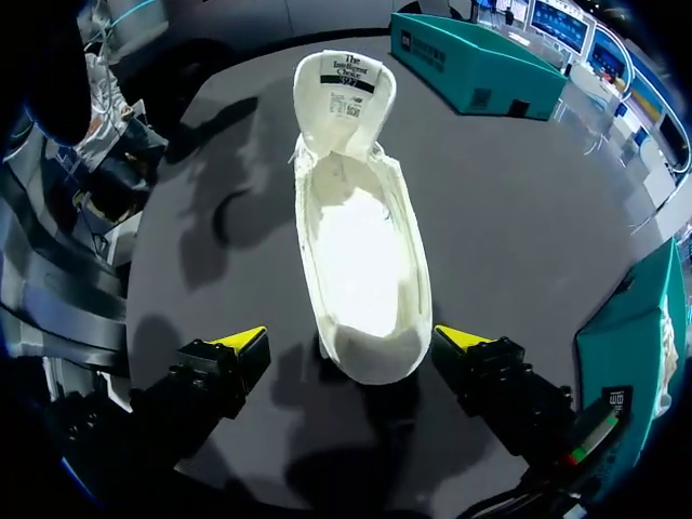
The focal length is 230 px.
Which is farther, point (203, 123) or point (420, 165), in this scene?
point (203, 123)

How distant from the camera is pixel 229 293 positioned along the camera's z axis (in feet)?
0.736

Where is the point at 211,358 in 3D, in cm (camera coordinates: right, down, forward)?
(-4.8, 3.7, 6.1)

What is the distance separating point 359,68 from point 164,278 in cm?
32.6

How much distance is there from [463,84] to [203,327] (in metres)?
0.516

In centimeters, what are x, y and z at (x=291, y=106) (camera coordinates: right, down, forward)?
(-11.2, -26.9, 36.4)

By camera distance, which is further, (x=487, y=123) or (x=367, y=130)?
(x=487, y=123)

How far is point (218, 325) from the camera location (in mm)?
210

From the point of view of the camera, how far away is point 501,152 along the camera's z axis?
0.285 m

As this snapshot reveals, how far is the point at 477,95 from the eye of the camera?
0.940 ft

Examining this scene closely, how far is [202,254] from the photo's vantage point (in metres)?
0.246

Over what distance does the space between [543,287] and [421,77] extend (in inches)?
18.99

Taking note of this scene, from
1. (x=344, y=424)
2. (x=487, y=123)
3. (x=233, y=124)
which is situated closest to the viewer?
(x=344, y=424)

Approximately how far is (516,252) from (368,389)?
221 mm

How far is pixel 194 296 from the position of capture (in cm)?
22.4

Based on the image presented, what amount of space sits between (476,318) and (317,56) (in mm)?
253

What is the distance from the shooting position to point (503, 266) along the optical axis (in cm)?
21.5

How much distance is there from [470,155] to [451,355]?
0.994 feet

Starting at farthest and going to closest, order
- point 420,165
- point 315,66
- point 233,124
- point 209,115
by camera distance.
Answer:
point 209,115, point 233,124, point 420,165, point 315,66

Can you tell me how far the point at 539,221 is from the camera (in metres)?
0.233

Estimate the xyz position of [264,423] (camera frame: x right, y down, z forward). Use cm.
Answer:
(-8.6, 17.3, 16.7)

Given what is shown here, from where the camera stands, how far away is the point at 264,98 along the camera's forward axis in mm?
394

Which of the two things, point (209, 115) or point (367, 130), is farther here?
point (209, 115)
